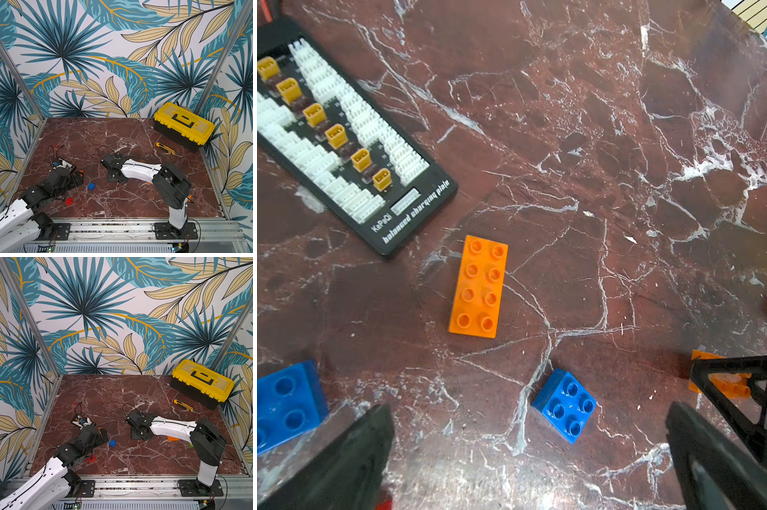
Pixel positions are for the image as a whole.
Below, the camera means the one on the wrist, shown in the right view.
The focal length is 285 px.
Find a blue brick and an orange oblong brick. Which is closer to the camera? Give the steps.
Blue brick: at (273, 409), depth ~ 13.8 cm
Orange oblong brick: at (478, 287), depth ~ 19.8 cm
Compare the depths: 13.8 < 19.8
Answer: blue brick
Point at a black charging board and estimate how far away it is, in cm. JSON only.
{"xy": [316, 136], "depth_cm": 17.2}
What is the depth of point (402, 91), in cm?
21.5
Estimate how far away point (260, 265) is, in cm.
16.3
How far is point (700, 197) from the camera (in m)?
0.322
